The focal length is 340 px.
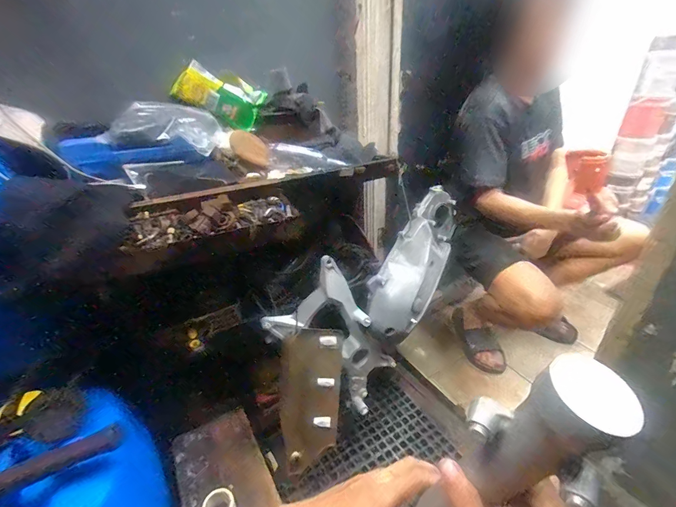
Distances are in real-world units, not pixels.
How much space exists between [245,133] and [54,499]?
71.6 cm

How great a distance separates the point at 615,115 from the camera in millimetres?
1683

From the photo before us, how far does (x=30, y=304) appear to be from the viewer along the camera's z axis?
45.2 centimetres

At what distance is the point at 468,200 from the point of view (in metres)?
1.042

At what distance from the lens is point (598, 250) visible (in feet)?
3.510

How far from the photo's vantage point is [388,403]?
1.000 meters

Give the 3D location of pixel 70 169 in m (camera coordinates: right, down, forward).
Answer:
(-0.456, -0.142, 0.575)

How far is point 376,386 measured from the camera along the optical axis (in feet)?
3.415

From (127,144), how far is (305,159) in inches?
13.51

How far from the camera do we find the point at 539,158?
3.288 feet

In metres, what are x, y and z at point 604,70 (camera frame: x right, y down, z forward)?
(1.280, -0.876, 1.618)

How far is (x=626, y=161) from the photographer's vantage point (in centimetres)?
172.1

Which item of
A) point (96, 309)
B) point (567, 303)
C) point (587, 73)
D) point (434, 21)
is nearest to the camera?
point (96, 309)

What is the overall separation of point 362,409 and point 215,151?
71.1cm

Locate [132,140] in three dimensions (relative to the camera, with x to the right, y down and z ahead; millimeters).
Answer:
(-396, -218, 651)

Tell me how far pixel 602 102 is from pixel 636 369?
5.635 feet

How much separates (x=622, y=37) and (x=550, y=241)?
1.260 metres

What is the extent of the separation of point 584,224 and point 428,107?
1.765 ft

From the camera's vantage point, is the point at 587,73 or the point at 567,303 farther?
the point at 587,73

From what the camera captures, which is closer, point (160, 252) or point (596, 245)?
point (160, 252)

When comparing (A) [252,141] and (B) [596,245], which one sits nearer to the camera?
(A) [252,141]

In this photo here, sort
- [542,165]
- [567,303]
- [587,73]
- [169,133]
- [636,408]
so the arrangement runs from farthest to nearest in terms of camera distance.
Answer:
1. [587,73]
2. [567,303]
3. [542,165]
4. [169,133]
5. [636,408]

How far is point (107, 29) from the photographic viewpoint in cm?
54.1
